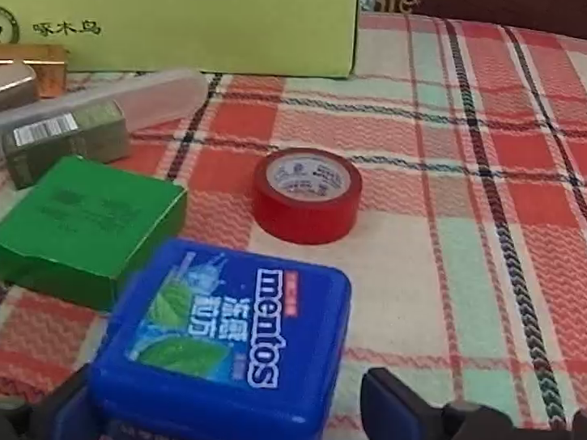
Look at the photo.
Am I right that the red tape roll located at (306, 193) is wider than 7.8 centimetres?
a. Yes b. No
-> b.
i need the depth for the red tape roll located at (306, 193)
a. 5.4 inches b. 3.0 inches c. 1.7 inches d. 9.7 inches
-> d.
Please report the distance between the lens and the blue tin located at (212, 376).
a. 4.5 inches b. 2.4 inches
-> a.
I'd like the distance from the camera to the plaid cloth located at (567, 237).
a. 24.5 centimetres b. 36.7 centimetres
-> a.
